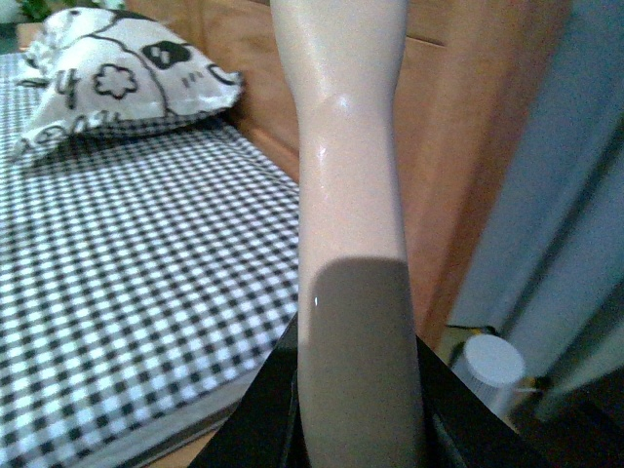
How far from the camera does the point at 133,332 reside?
1.329 ft

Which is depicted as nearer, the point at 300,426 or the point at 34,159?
the point at 300,426

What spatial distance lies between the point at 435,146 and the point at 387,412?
336 mm

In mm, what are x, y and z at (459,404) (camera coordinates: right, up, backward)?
(26, -29, -67)

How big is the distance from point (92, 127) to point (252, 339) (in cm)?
47.9

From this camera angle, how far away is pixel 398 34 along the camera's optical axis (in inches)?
4.02

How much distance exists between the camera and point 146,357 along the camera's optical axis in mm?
385

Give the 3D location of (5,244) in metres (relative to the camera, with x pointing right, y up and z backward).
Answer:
(-0.402, -0.007, -0.502)

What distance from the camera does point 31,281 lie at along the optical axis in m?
0.45

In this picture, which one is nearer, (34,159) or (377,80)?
(377,80)

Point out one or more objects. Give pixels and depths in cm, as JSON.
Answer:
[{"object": "pale tool handle", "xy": [341, 146], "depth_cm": 8.6}]

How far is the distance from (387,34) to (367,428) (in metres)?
0.09

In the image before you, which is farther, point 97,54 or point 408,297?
point 97,54

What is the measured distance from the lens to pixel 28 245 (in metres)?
0.50

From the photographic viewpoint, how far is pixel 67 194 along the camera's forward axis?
594 mm

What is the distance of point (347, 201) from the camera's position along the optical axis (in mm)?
81

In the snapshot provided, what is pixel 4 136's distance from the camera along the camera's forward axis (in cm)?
77.9

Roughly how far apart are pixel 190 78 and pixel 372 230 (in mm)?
740
